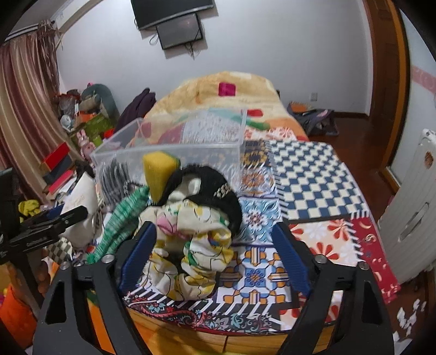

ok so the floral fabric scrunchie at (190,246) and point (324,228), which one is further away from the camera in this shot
point (324,228)
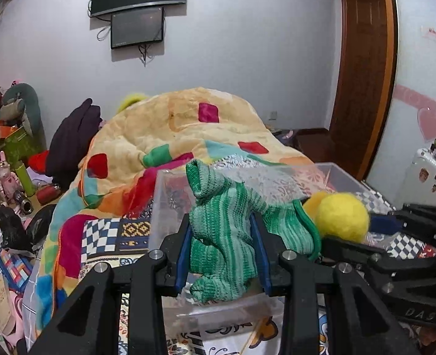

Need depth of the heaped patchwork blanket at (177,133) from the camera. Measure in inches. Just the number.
24.7
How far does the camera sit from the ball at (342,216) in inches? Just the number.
4.4
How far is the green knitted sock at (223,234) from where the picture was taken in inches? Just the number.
3.7
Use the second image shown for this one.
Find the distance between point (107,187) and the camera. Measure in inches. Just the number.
19.7
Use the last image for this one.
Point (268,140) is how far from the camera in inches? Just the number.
27.1
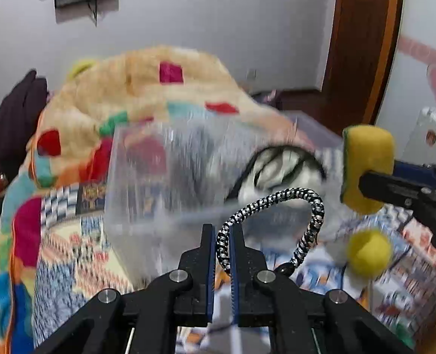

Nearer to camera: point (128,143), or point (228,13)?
point (128,143)
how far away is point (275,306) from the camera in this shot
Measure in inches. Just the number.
2.6
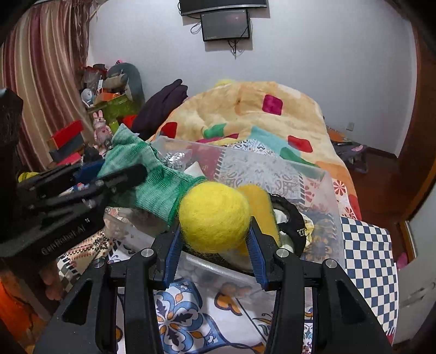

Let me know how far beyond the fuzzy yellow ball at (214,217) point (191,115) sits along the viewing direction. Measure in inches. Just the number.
24.1
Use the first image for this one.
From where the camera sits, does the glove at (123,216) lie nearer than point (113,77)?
Yes.
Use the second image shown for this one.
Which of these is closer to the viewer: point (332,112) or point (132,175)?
point (132,175)
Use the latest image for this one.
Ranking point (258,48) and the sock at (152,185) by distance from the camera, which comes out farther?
point (258,48)
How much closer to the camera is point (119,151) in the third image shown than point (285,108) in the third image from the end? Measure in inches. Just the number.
61.6
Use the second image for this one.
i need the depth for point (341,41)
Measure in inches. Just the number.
54.5
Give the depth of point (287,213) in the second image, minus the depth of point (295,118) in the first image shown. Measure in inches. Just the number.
-45.1
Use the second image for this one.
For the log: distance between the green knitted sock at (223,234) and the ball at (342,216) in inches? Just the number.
3.5
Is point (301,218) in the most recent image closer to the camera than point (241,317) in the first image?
No.
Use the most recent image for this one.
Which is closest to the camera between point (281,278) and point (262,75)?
point (281,278)
